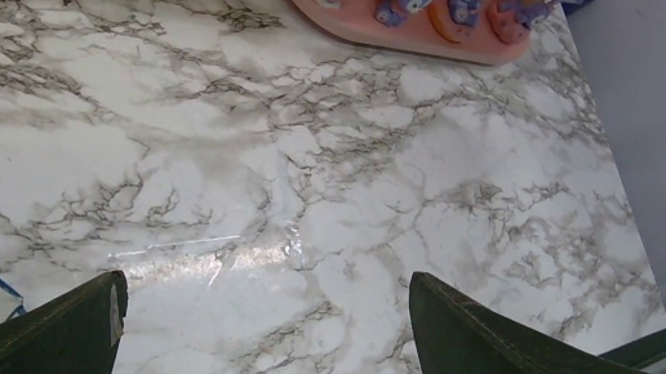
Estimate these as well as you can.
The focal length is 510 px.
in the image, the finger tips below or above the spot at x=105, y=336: above
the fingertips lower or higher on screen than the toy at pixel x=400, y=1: lower
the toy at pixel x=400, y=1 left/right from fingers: right: 11.4 centimetres
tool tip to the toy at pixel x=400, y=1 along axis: 38.2 centimetres
